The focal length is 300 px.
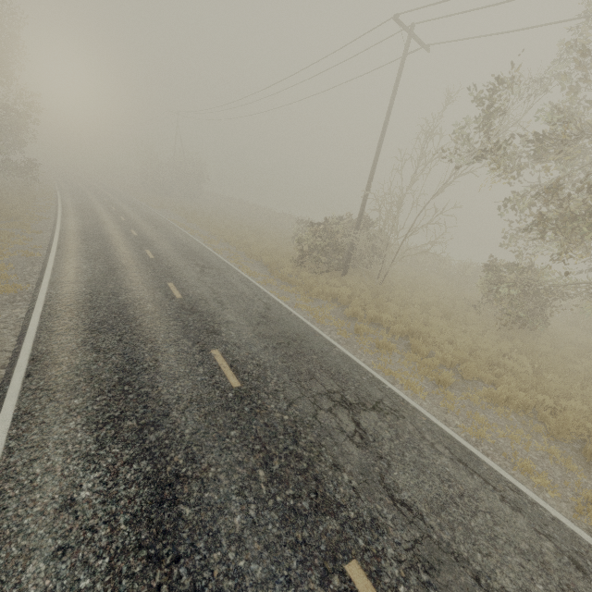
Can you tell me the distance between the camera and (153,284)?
35.0 ft

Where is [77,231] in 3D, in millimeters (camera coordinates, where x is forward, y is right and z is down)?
(16156, -11940, -3509)

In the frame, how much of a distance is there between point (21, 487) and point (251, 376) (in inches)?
150

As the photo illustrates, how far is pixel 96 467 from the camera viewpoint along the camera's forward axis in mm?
4129

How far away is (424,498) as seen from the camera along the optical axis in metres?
4.50

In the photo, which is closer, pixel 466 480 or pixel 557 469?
pixel 466 480

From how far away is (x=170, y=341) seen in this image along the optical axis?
735 cm

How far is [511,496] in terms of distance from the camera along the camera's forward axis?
4.89 metres

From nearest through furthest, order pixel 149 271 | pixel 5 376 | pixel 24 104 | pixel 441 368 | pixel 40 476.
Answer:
pixel 40 476 → pixel 5 376 → pixel 441 368 → pixel 149 271 → pixel 24 104

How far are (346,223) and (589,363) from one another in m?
12.8

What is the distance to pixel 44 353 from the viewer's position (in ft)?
20.6

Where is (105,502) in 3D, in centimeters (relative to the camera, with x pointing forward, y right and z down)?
(373, -239, 260)

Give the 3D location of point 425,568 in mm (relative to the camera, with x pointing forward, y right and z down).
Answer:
(3598, 1580, 3311)

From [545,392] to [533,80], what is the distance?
402 inches

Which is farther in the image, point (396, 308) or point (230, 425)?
point (396, 308)

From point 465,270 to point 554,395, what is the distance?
44.1 ft

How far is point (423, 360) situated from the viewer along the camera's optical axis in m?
8.52

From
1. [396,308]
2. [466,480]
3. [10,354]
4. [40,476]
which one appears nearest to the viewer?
[40,476]

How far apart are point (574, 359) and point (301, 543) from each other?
1230cm

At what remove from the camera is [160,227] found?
21.2 metres

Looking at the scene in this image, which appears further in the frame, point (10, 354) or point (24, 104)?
point (24, 104)

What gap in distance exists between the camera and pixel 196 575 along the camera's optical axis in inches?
125

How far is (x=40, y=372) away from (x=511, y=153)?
13051 millimetres
